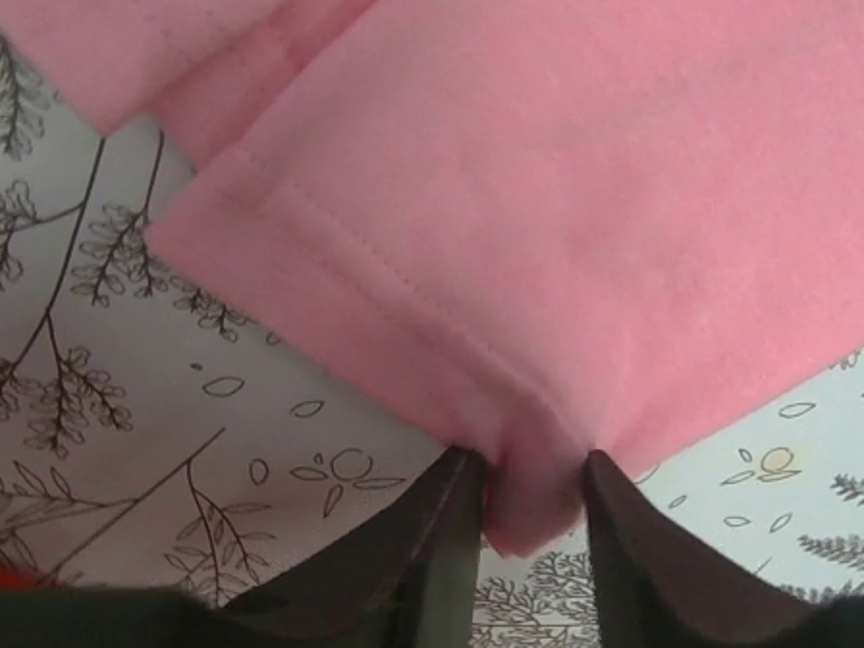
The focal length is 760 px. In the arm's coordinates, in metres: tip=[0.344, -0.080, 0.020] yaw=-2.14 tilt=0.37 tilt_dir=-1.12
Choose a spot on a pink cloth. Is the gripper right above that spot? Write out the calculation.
Pink cloth: pixel (641, 155)
Where the gripper would land: (527, 461)
Gap right in the picture ≈ 0.019 m
Gap up in the picture ≈ 0.060 m
Picture right, in the arm's axes = (cos(yaw), sin(yaw)) = (cos(-2.14), sin(-2.14)) = (-0.539, -0.842)
Picture up, in the arm's axes = (-sin(yaw), cos(yaw)) = (0.842, -0.539)
Move = gap right × picture right + gap up × picture up = 0.019 × (-0.539, -0.842) + 0.060 × (0.842, -0.539) = (0.040, -0.048) m
Goal = tip + move = (0.344, -0.080) + (0.040, -0.048) = (0.384, -0.128) m
Length of the move = √(0.040² + (-0.048)²) = 0.062 m
Lined up (within 0.02 m)? 0.062 ≥ 0.02, so no
